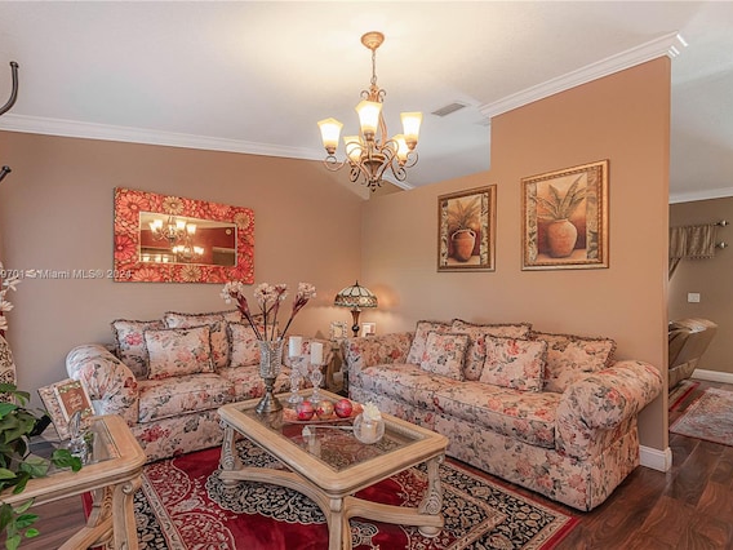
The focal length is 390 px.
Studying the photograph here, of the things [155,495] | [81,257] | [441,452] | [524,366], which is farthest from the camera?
[81,257]

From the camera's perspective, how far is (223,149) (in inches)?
166

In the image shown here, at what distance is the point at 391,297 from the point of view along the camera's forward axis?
4812mm

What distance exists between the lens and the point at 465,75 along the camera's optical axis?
120 inches

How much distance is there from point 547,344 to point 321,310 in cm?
278

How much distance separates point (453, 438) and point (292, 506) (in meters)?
1.21

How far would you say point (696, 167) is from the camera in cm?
468

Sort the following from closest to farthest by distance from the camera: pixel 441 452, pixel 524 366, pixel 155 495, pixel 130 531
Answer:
pixel 130 531 → pixel 441 452 → pixel 155 495 → pixel 524 366

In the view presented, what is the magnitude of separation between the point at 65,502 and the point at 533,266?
3.67 m

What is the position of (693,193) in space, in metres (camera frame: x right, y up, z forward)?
(4.85, 1.21, 5.58)

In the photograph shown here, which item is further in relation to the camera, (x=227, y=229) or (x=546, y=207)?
(x=227, y=229)

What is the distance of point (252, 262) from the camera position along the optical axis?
14.5 ft

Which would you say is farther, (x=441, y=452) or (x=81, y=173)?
(x=81, y=173)

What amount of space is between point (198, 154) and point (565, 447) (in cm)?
411

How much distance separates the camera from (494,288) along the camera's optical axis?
3696 millimetres

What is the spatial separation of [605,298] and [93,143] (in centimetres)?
455

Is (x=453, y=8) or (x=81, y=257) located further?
(x=81, y=257)

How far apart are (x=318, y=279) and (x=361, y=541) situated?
330 cm

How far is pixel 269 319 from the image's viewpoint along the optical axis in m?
4.44

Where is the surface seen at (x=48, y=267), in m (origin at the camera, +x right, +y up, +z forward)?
(-2.68, 0.06, 3.38)

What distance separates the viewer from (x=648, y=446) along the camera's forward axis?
270 centimetres

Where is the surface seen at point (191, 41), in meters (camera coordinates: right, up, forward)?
(-1.12, 1.50, 2.53)

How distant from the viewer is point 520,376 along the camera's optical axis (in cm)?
285
